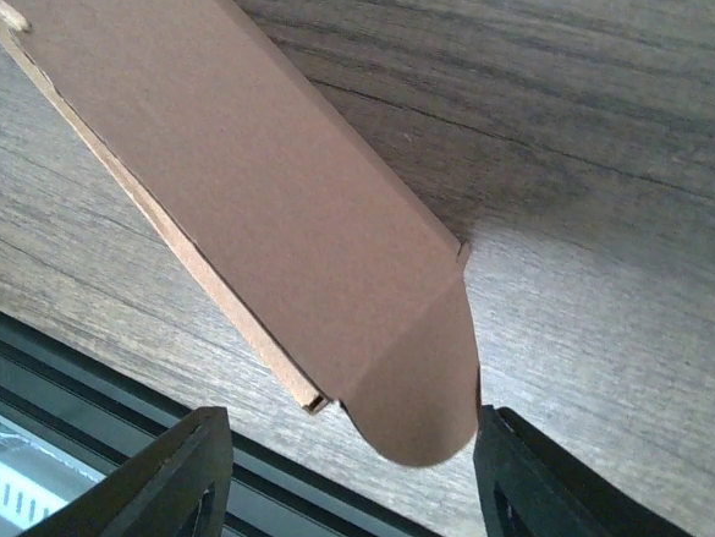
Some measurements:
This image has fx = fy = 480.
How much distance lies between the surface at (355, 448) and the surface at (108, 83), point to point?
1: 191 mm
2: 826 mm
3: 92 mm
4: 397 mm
1
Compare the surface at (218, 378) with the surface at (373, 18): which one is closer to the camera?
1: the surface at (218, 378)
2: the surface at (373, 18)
2
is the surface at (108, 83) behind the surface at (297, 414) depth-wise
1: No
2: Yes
1
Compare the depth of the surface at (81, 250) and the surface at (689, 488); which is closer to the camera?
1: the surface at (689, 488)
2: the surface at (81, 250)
1
